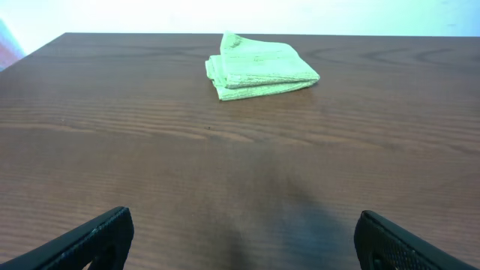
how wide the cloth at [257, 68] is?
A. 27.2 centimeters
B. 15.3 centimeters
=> B. 15.3 centimeters
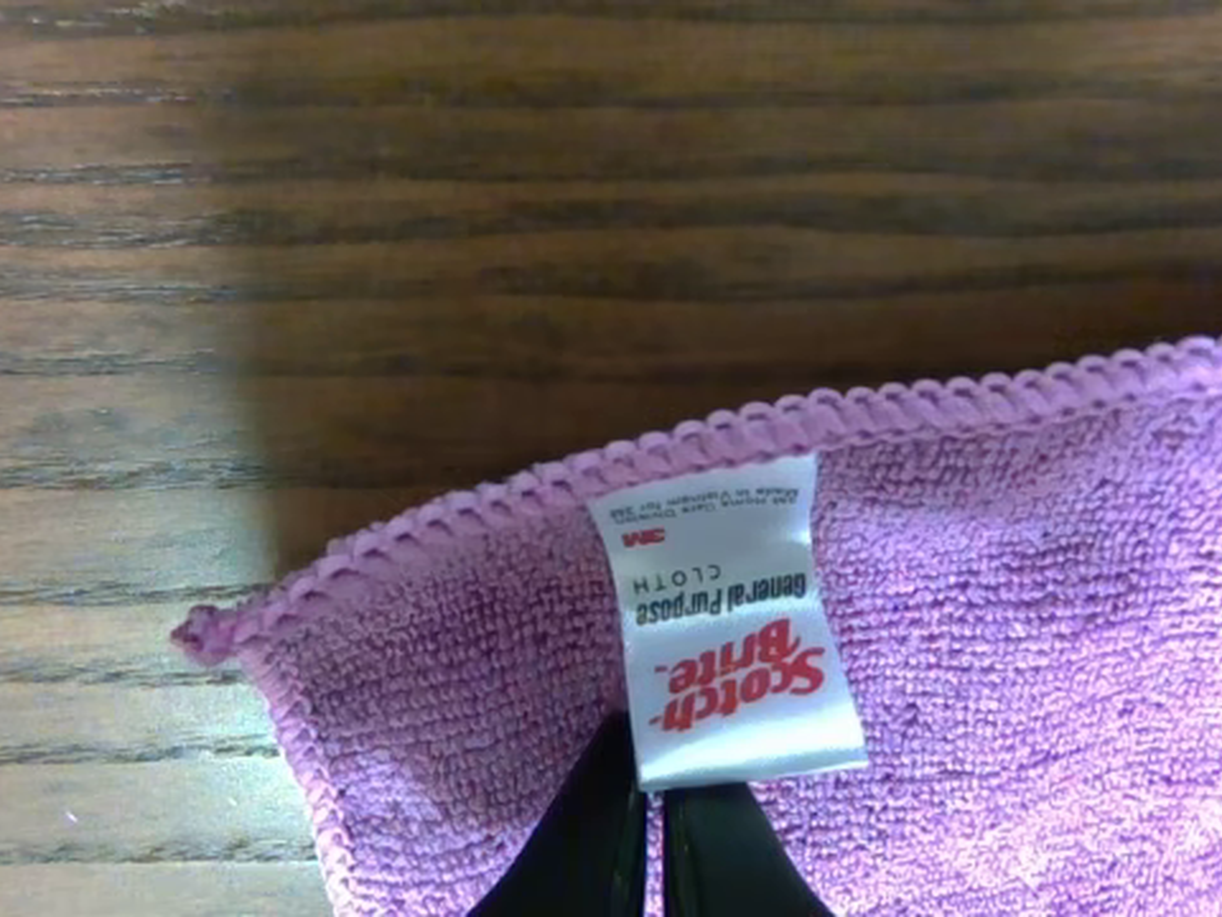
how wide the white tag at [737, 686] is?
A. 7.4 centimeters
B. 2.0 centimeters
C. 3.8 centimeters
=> B. 2.0 centimeters
